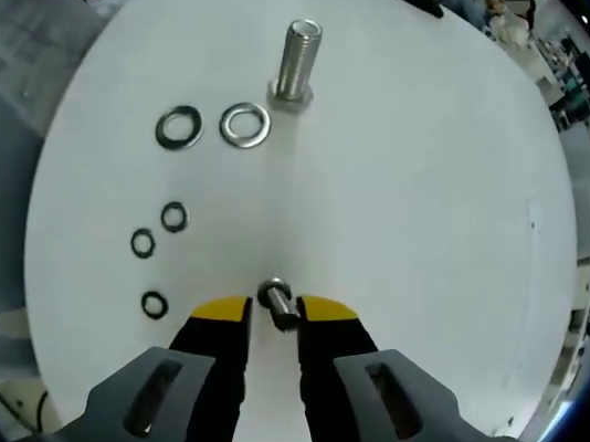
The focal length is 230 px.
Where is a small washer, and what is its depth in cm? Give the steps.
Pixel: (243, 143)
Edge pixels: (220, 125), (270, 125)
Apparent size = 270 - 220 = 50 px
True size ~ 3.3 cm
Depth = focal length * true size / apparent size = 230 * 3.3 / 50 = 15.2 cm
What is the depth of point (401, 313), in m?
0.128
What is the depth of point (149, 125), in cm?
15.0
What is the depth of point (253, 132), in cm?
15.2
